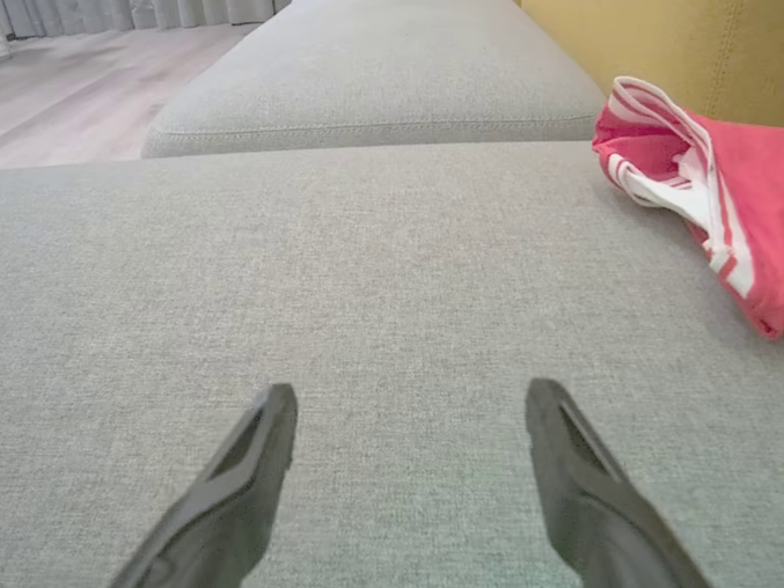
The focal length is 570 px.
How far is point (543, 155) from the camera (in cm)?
39.2
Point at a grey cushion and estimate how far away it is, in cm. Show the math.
Location: (409, 66)
Edge pixels: (202, 75), (572, 60)
Span in the image = sqrt((572 - 202)^2 + (75 - 60)^2) = 370 px
True span ≈ 48.0 cm
Depth = focal length * true span / span in the image = 570 * 48.0 / 370 = 73.9 cm
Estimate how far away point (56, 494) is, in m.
0.177
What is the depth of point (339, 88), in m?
0.650
